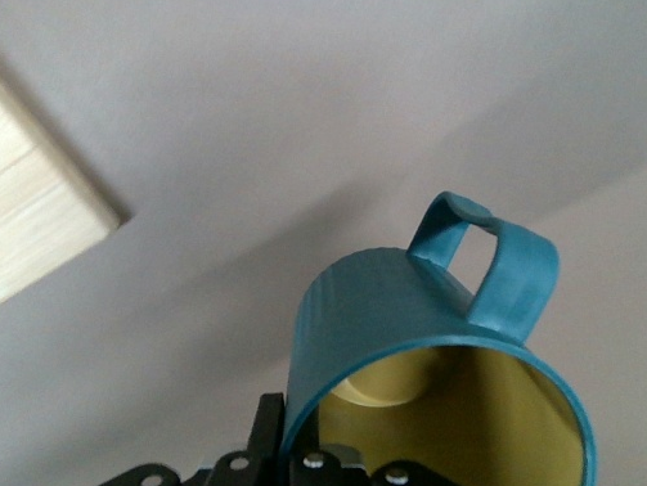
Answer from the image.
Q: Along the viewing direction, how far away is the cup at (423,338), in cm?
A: Roughly 11.9 cm.
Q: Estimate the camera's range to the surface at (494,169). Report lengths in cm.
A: Roughly 30.0 cm.
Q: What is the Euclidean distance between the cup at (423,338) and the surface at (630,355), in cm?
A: Straight line: 32.3 cm.
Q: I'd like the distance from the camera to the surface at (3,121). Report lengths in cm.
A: It's 26.5 cm away.
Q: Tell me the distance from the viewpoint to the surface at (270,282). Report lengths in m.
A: It's about 0.334 m away.
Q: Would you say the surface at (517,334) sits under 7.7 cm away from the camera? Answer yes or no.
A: No
